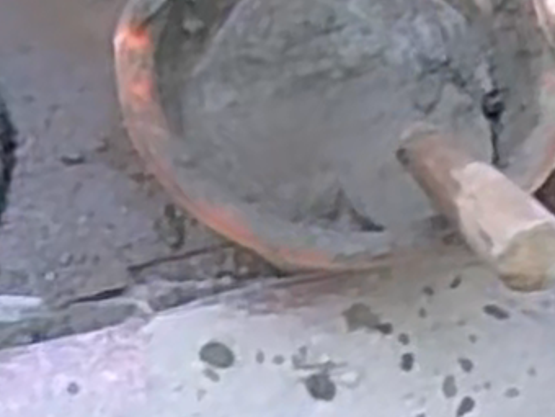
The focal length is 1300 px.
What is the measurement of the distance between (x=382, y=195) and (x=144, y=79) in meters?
0.149

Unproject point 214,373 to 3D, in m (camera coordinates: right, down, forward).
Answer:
(-0.034, 0.089, 0.711)

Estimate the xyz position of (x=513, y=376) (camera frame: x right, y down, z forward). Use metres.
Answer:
(0.128, 0.092, 0.701)

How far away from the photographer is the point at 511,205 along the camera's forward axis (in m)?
0.558

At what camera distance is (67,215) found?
0.840 meters

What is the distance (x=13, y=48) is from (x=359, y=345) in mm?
344

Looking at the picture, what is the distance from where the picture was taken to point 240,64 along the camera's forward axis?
2.511ft

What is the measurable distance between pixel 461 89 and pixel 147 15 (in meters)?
0.183

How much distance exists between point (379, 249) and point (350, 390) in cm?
9.4

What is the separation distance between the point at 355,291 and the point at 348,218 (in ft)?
0.142

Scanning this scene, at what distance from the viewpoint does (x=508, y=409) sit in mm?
692

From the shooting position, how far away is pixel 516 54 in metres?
0.732

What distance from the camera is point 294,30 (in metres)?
0.780

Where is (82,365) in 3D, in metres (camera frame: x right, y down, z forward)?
(-0.106, 0.085, 0.720)

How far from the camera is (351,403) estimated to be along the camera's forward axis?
69.8cm

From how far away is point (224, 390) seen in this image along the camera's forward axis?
705mm

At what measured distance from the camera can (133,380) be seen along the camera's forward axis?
0.711 metres
